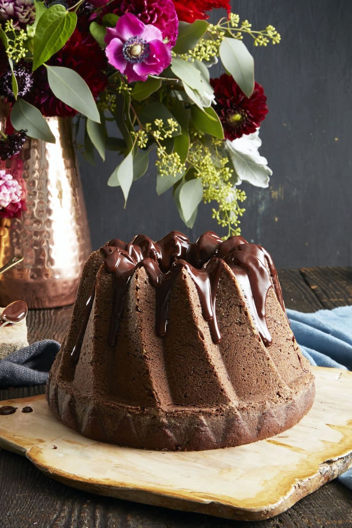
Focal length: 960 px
Q: Edge to edge, how wide is the magenta flower at pixel <136, 48>? Roughly is fine.
A: 3 inches
Q: how wide the bundt cake at pixel <179, 347> is? Roughly is fine.
A: 9 inches
Q: Next, the distance between the bundt cake at pixel <179, 347> and the magenta flower at pixel <136, 48>. Roughly is fine.
A: 16 inches
Q: Tell me how far into the scene the magenta flower at pixel <136, 48> sits, measured from the camera. Roughly is fine.
A: 44 inches
